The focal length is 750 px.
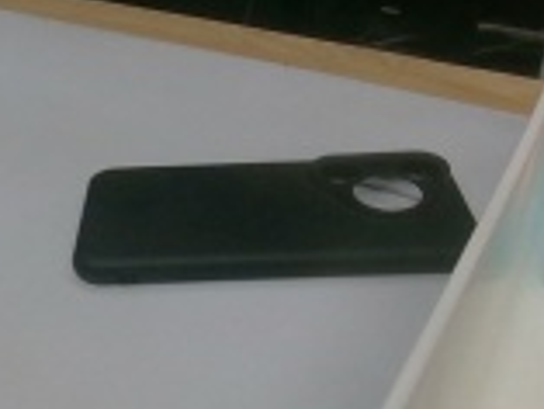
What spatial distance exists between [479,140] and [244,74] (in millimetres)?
146

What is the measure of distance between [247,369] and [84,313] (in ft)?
0.223

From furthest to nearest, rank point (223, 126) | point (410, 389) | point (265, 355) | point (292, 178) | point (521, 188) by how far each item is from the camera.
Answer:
point (223, 126)
point (292, 178)
point (265, 355)
point (521, 188)
point (410, 389)

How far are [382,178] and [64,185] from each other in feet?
0.486

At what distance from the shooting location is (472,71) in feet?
1.693

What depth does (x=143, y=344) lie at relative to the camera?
264mm

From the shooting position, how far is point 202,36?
56.5 cm

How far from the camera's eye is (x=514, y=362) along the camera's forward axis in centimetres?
25.7

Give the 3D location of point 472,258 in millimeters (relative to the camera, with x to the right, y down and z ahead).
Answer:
(39, 11, 152)

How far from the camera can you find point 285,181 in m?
0.337

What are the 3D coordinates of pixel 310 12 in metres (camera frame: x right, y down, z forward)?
(0.084, -0.452, 1.849)

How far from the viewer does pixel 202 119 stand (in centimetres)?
41.1

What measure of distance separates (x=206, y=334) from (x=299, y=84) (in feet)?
0.712

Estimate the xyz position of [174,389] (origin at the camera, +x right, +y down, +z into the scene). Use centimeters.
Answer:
(-3.3, 6.2, 24.6)

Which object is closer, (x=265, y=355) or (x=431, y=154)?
(x=265, y=355)

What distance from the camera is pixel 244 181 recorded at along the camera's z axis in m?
0.337

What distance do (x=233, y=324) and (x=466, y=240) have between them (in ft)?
0.322

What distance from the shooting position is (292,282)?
0.965ft

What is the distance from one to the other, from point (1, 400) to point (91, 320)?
47 millimetres

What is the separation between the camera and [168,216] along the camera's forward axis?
0.315m

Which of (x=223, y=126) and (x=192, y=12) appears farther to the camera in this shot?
(x=192, y=12)

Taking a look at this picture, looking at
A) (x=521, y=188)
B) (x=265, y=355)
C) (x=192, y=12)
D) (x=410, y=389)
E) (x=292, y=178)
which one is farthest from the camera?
(x=192, y=12)

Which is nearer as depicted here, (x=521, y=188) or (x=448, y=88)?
(x=521, y=188)
